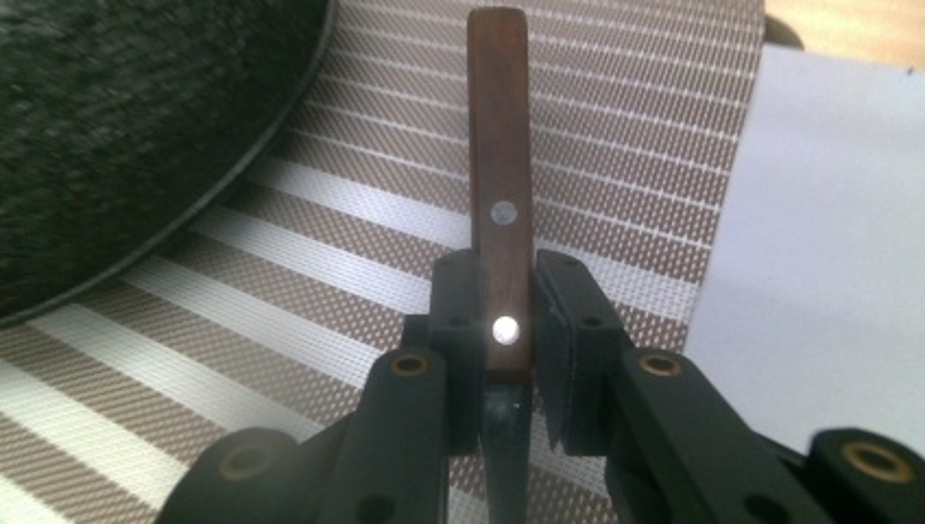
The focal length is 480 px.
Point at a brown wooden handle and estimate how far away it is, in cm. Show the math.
Pixel: (498, 79)
Edge pixels: (473, 197), (532, 195)
Size in pixels = √((532 - 473)² + (197 - 195)²) = 59 px
True size ≈ 1.1 cm
Depth = focal length · true size / size in pixels = 480 · 1.1 / 59 = 8.9 cm
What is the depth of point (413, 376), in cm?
6.5
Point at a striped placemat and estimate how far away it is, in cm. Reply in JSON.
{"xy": [232, 339], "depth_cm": 13.0}
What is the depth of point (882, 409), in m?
0.102
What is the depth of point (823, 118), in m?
0.136
